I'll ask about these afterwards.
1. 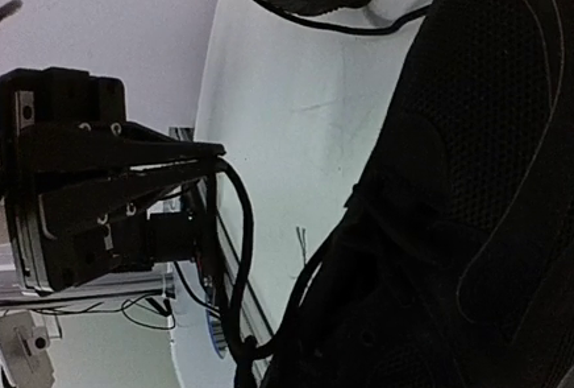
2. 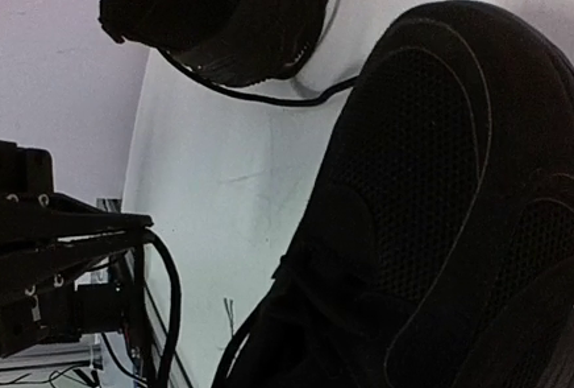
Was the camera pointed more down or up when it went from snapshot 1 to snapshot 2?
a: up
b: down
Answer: a
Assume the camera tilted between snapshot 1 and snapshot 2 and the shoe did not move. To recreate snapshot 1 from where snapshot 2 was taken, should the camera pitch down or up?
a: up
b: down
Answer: b
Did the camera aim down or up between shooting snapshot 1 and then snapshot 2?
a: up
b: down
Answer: a
